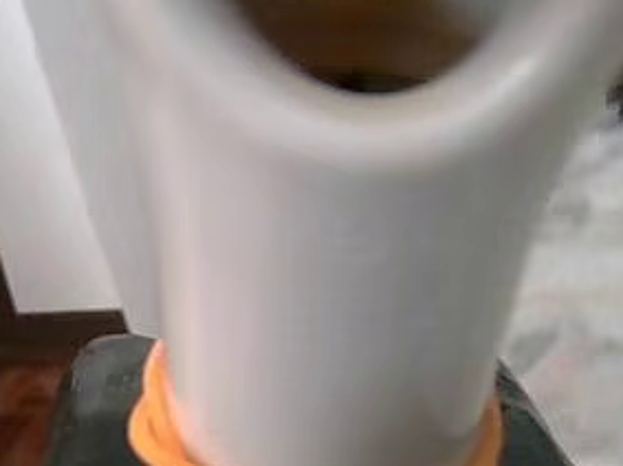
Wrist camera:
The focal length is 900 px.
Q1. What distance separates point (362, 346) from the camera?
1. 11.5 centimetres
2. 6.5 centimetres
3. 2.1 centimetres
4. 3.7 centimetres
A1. 2

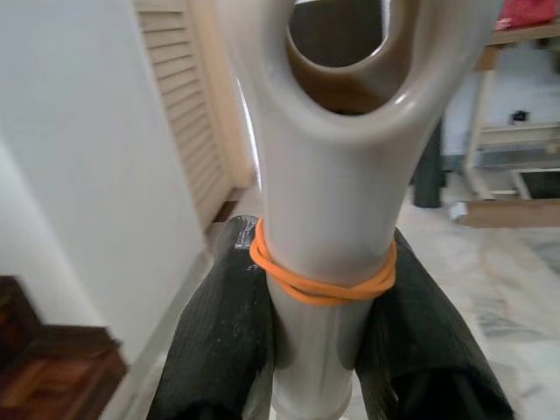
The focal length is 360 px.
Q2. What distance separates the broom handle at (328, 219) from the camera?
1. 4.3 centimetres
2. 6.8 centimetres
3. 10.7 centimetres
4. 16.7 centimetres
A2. 2

